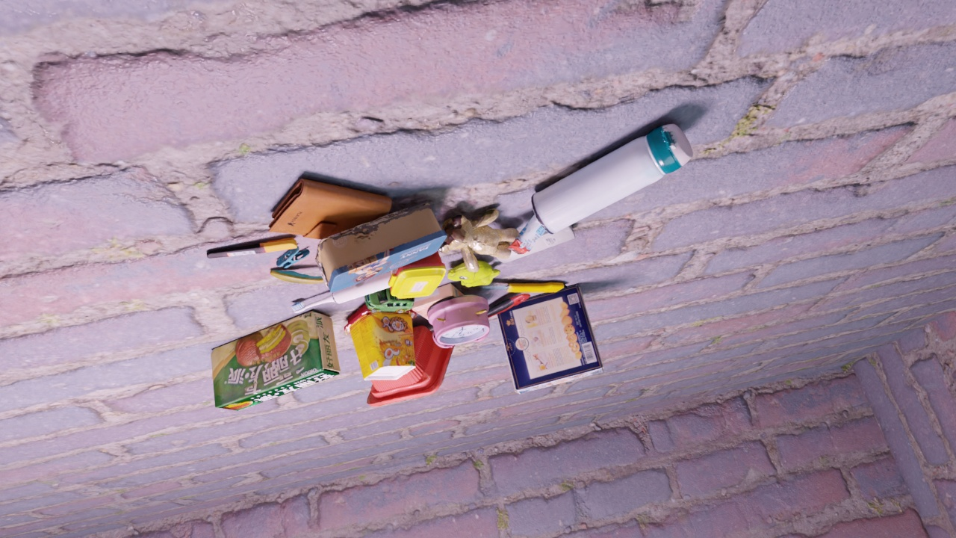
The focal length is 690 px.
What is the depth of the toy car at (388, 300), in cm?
119.8
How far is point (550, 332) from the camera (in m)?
1.375
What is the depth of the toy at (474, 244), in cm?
104.8
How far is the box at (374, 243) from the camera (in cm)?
94.4
